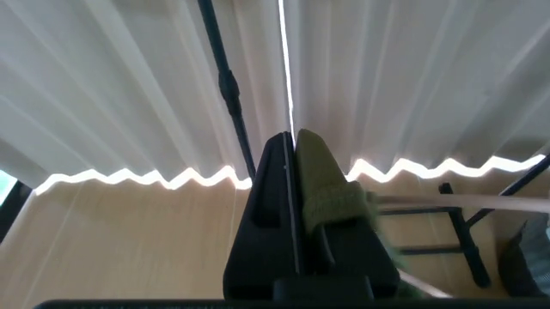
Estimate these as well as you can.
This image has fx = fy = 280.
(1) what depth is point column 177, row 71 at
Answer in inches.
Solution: 32.9 in.
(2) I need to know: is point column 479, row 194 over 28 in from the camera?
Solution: yes
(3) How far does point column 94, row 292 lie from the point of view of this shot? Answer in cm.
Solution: Maybe 108.2 cm.
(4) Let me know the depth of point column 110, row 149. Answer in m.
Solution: Roughly 1.175 m.
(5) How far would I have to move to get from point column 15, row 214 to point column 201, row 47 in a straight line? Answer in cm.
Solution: About 131.1 cm, straight-line.
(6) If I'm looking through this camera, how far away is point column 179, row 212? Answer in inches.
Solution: Roughly 48.6 in from the viewpoint.
